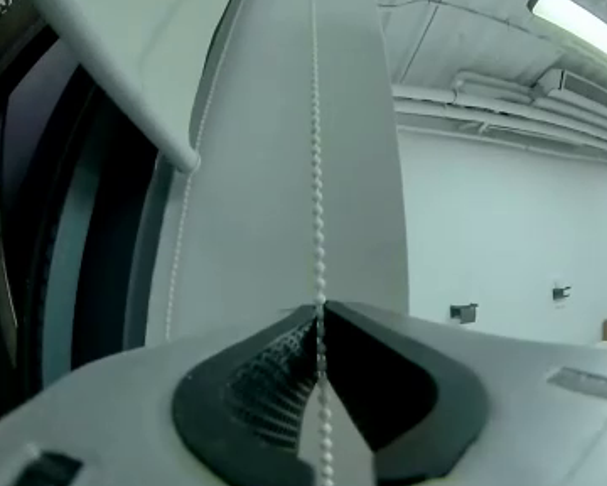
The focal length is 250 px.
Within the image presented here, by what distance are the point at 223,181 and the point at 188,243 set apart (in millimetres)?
65

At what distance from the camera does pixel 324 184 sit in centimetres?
22.6

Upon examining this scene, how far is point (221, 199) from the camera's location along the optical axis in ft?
0.728

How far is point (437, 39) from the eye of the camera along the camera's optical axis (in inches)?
48.26

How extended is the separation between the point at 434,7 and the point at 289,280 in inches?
70.78

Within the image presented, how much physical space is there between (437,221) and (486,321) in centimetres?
85.4

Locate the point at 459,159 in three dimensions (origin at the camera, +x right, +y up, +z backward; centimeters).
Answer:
(130.9, 64.9, -183.3)

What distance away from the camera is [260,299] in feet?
0.696

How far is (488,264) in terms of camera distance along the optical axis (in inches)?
68.60

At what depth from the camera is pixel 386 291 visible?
21.3 cm

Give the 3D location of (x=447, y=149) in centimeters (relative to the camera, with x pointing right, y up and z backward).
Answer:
(121.1, 73.9, -184.1)

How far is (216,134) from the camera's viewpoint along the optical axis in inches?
9.03

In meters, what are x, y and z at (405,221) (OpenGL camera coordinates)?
(0.093, 0.017, -0.222)

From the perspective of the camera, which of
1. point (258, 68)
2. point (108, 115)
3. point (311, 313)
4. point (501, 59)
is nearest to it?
point (311, 313)

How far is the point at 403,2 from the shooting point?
1006 mm

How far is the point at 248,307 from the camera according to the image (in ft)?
0.692

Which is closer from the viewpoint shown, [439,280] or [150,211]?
[150,211]

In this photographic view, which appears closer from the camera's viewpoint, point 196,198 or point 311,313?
point 311,313

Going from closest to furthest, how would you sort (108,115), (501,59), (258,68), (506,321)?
1. (108,115)
2. (258,68)
3. (501,59)
4. (506,321)

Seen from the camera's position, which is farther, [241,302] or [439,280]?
[439,280]

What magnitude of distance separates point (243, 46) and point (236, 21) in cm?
5.8

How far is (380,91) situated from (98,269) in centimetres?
32.1

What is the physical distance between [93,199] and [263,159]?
15.1cm
